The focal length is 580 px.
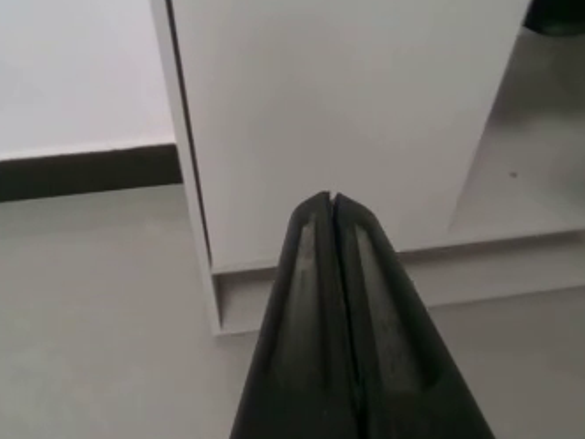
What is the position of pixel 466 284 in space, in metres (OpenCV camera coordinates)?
(0.209, 0.079, 0.703)

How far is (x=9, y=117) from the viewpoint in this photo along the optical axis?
676 mm

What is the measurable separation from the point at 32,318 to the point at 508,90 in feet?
2.052

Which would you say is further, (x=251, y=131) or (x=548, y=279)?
(x=548, y=279)

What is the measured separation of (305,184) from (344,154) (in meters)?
0.041

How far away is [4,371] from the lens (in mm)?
627

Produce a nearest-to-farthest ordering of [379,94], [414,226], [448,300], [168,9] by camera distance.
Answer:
[168,9] < [379,94] < [414,226] < [448,300]

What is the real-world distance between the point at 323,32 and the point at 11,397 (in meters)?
0.503

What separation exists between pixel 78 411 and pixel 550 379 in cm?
51.9

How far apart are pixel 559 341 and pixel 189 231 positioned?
46.6cm

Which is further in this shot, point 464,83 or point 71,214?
point 71,214

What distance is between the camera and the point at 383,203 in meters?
0.524

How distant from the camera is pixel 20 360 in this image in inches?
24.97

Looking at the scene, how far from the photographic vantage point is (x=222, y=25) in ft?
1.198

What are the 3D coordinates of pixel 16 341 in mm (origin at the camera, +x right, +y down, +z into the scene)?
(-313, 138, 648)

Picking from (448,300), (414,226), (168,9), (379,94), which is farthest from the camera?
(448,300)

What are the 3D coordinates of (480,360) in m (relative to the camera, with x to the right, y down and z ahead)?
(0.213, 0.161, 0.660)

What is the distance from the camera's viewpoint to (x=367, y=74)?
1.363 ft

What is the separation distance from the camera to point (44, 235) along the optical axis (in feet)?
2.385

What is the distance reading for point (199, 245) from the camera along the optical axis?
1.690ft

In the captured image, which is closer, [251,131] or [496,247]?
[251,131]

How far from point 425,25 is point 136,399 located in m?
0.468

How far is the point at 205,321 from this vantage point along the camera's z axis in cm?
67.1
